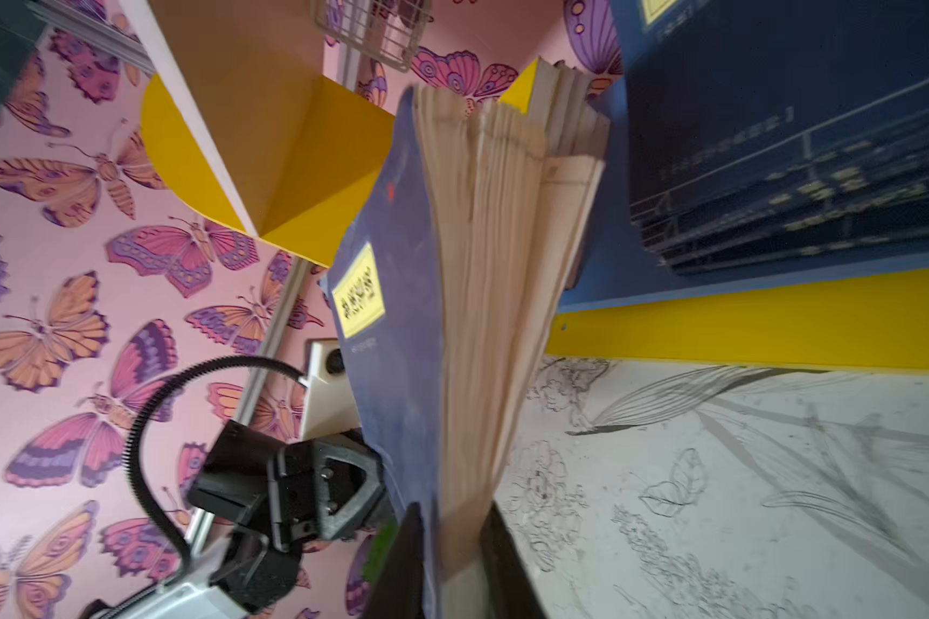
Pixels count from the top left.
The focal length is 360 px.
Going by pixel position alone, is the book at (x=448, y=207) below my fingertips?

No.

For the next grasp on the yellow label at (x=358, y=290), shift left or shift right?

Left.

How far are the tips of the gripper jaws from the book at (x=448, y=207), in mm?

75 millimeters.

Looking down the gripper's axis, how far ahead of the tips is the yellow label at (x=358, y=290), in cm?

8 centimeters.

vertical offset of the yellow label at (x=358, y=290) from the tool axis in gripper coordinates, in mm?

Up 25 millimeters.

